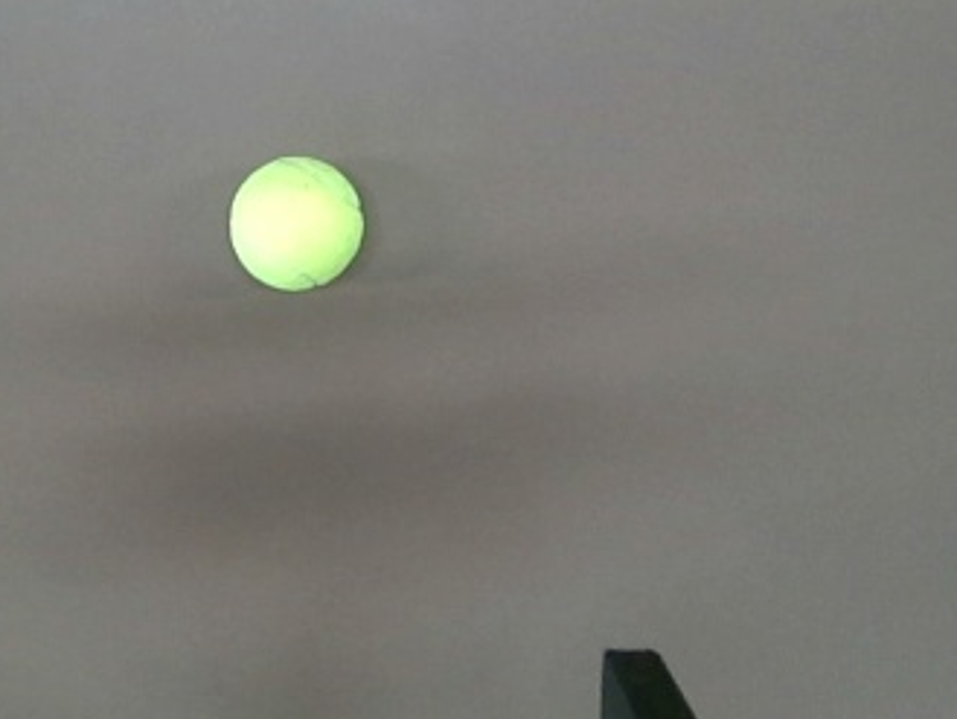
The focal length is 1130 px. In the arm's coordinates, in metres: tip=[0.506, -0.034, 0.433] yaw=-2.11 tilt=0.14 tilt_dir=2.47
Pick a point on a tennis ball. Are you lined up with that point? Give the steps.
Tennis ball: pixel (298, 222)
Going straight down, the gripper lands at: (337, 184)
Error right in the picture ~ -0.019 m
Error up in the picture ~ -0.015 m
Picture right, in the arm's axes = (cos(yaw), sin(yaw)) = (cos(-2.11), sin(-2.11)) = (-0.513, -0.858)
Picture up, in the arm's axes = (-sin(yaw), cos(yaw)) = (0.858, -0.513)
Move = error right * picture right + error up * picture up = -0.019 * (-0.513, -0.858) + (-0.015) * (0.858, -0.513) = (-0.003, 0.024) m
New position = tip + move = (0.506, -0.034) + (-0.003, 0.024) = (0.503, -0.010) m
Distance to move = sqrt((-0.003)**2 + 0.024**2) = 0.024 m
Lined up (within 0.02 m)? 0.024 >= 0.02, so no
